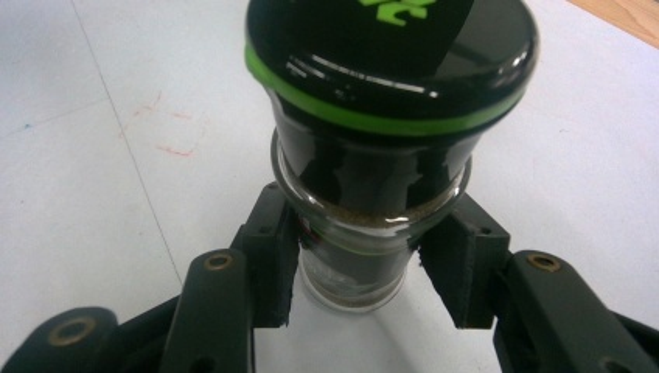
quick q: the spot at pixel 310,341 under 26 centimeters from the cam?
yep
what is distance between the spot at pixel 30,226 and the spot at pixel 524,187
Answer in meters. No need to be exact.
0.22
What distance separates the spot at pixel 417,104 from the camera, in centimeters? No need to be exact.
4
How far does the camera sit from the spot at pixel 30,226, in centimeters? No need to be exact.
15
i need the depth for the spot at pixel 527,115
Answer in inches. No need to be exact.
7
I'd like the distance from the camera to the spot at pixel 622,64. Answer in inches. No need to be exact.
8
